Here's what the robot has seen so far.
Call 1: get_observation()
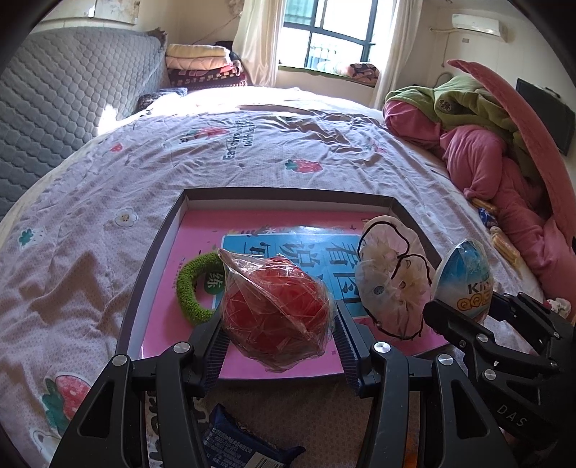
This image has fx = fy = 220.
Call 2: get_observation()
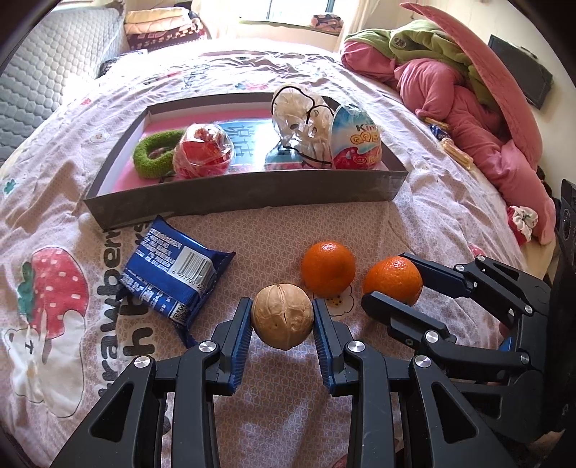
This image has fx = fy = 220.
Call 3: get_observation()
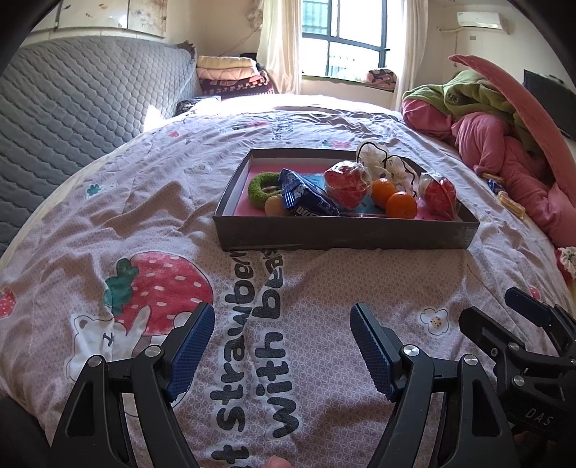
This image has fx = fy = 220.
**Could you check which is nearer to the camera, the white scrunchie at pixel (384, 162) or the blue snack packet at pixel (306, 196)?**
The blue snack packet

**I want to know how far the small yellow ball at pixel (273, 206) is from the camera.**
21.9 cm

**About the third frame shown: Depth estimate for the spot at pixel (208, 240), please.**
22.2 cm

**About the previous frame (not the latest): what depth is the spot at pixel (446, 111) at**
42.5 cm

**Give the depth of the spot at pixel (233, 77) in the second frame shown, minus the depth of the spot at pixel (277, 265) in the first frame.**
30.2 cm

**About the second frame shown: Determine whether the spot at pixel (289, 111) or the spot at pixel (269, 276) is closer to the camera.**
The spot at pixel (269, 276)

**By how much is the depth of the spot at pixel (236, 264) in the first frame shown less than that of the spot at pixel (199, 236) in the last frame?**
12.4 cm

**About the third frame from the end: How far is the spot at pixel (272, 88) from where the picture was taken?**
125.1 cm

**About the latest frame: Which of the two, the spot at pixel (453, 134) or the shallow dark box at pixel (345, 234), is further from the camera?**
The spot at pixel (453, 134)

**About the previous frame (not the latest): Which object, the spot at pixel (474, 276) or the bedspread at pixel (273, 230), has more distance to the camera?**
The bedspread at pixel (273, 230)

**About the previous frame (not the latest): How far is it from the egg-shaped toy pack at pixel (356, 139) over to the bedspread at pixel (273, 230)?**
10.3 cm

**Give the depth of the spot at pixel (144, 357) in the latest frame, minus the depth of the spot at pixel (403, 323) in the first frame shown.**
-9.5 cm

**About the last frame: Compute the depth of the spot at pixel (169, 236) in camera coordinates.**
23.4 cm

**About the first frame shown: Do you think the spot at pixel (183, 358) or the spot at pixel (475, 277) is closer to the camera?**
The spot at pixel (183, 358)

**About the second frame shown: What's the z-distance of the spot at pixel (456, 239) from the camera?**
19.1 cm

